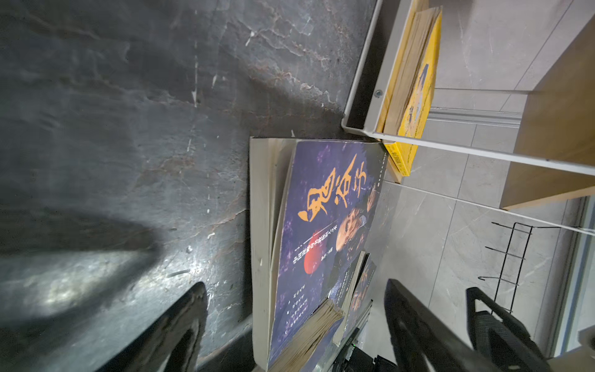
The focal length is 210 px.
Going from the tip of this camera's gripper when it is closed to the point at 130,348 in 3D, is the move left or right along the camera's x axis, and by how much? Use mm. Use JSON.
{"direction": "left", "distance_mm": 50}

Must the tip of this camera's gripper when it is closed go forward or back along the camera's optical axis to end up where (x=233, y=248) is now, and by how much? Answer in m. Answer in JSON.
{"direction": "forward", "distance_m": 0.038}

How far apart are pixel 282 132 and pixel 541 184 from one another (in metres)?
0.31

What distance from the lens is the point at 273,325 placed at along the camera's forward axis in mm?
134

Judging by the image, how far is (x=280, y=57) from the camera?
129 millimetres

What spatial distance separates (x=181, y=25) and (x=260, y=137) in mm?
62

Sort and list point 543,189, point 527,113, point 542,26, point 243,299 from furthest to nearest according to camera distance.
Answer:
point 542,26, point 527,113, point 543,189, point 243,299

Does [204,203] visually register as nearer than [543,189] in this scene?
Yes

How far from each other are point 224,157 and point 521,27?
2.162 feet

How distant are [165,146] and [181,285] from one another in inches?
2.68

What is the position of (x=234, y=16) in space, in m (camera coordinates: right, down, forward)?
(-0.030, -0.073, 0.099)

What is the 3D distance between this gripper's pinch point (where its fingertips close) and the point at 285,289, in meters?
0.05

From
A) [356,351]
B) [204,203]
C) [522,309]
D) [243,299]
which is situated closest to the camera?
[204,203]

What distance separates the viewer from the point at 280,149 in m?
0.11

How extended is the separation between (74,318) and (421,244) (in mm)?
919

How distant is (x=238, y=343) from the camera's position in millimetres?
160

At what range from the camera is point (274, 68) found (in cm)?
12.7

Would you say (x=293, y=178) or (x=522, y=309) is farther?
(x=522, y=309)

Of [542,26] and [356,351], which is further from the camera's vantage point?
[356,351]

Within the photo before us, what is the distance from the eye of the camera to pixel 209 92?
0.320ft

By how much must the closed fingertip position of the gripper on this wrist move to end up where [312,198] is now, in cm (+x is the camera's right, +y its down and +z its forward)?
(1.0, -3.8, 4.5)

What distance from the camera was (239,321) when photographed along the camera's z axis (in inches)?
6.11

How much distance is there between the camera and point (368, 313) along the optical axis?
31.42 inches

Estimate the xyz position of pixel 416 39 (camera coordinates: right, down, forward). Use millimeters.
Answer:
(126, -136, 218)

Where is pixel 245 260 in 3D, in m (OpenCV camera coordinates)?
(-0.036, 0.054, 0.145)

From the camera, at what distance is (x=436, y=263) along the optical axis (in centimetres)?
75.1
